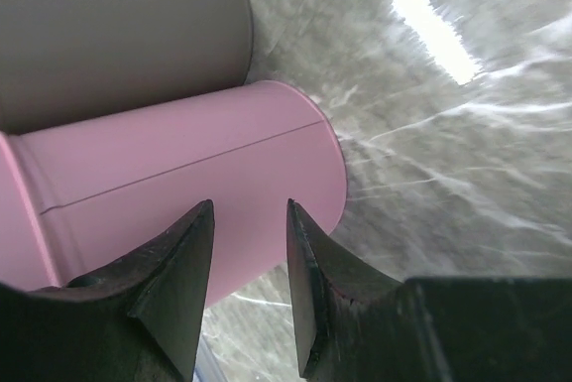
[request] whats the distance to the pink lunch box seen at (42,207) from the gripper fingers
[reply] It's 0.071 metres.
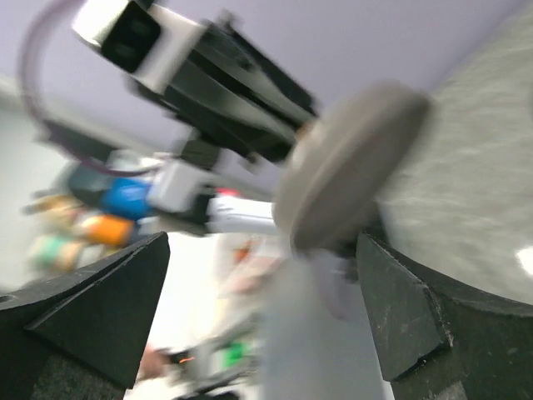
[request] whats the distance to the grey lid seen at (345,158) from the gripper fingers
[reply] It's 0.052 metres.
